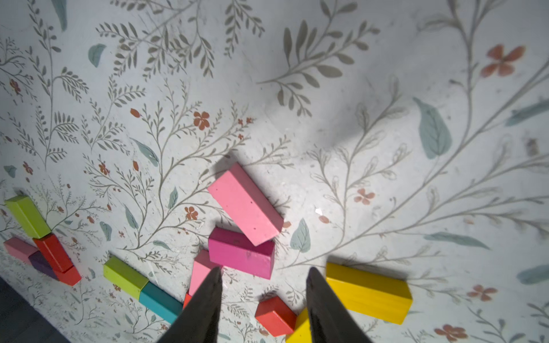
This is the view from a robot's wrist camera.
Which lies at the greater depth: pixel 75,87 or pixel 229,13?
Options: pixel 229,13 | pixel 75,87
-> pixel 75,87
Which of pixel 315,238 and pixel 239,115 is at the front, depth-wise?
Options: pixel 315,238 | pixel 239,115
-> pixel 239,115
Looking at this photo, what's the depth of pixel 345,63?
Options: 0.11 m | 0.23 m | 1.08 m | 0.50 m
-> 0.11 m
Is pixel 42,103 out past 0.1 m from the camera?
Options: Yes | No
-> Yes
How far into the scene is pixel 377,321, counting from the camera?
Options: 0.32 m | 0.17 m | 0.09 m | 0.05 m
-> 0.17 m
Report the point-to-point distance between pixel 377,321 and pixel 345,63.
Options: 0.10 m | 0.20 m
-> 0.20 m
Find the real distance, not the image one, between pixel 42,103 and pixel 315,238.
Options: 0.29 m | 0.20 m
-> 0.29 m
